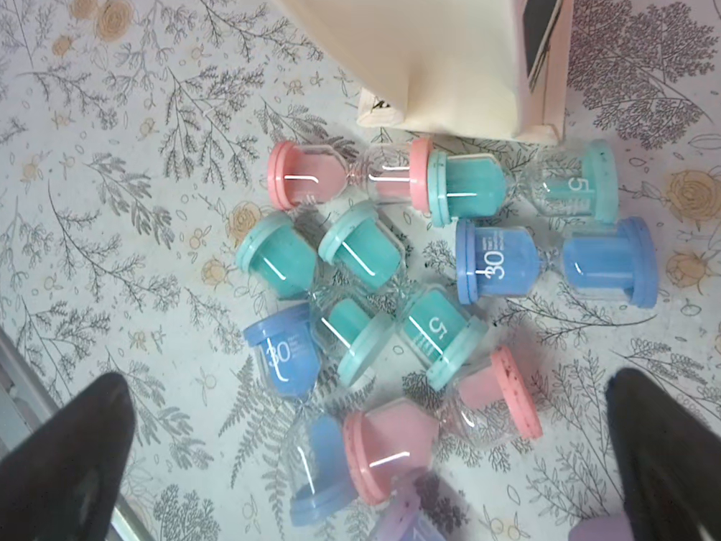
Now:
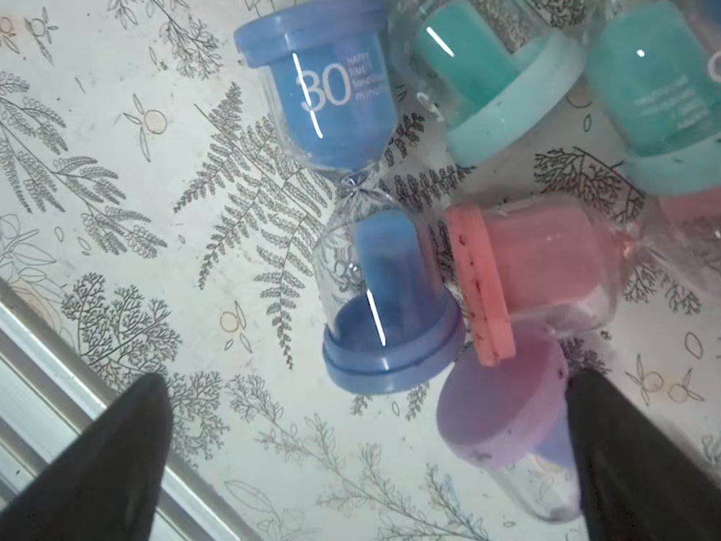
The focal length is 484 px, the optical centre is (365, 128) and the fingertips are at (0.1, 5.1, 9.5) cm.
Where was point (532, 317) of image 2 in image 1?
[380, 467]
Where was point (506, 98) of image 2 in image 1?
[355, 346]
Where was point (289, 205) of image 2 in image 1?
[278, 425]
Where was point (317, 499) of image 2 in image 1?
out of view
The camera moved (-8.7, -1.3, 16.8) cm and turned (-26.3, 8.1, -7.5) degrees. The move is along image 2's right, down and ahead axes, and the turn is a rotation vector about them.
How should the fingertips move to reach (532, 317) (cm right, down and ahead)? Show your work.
In image 1: (380, 467)
Lens distortion: small
With the camera's turn undone = (380, 467) rotated by (26.3, -8.1, 7.5) degrees = (290, 199)
Disparity in x = 290 − 532 = -242 px
Pixels from centre = 290 − 365 = -75 px
Depth = (focal length × move right − pixels from centre × move ahead) ÷ disparity = (484 × (-8.7) − (-75) × 16.8) ÷ (-242) = (-4210.8 − (-1260)) ÷ (-242) = -2950.8 ÷ (-242) = 12.2 cm
Right of the camera ≈ 4.2 cm
Down from the camera ≈ 4.4 cm
Offset = (right, down, depth) − fingertips = (4.2, 4.4, 12.2) − (0.1, 5.1, 9.5) = (4.1, -0.7, 2.7) cm
Would closing now pinch that exact spot? no
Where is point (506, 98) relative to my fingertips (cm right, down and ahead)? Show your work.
In image 1: (355, 346)
Lens distortion: small
With the camera's turn undone = (355, 346) rotated by (26.3, -8.1, 7.5) degrees = (276, 105)
Disparity in x = 276 − 506 = -230 px
Pixels from centre = 276 − 365 = -89 px
Depth = (focal length × move right − pixels from centre × move ahead) ÷ disparity = (484 × (-8.7) − (-89) × 16.8) ÷ (-230) = (-4210.8 − (-1495.2)) ÷ (-230) = -2715.6 ÷ (-230) = 11.8 cm
Right of the camera = (x − centre x) × depth ÷ focal length = (506 − 365) × 11.8 ÷ 484 = 3.4 cm
Down from the camera = (y − centre y) × depth ÷ focal length = (98 − 128) × 11.8 ÷ 484 = -0.7 cm
Offset = (right, down, depth) − fingertips = (3.4, -0.7, 11.8) − (0.1, 5.1, 9.5) = (3.3, -5.8, 2.3) cm
Would closing now pinch that exact spot? no
